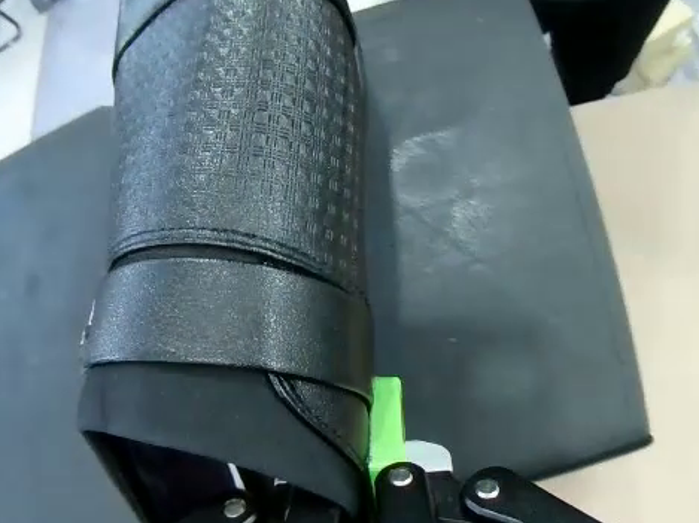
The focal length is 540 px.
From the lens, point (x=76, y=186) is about 28.2 cm away.
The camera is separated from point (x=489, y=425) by 24.6 cm.
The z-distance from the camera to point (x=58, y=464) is 28.1 cm.
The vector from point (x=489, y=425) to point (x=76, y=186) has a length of 25.7 cm.
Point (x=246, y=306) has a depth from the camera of 9.7 cm.
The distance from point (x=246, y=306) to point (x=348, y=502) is 4.3 cm.
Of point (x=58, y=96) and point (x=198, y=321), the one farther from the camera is point (x=58, y=96).
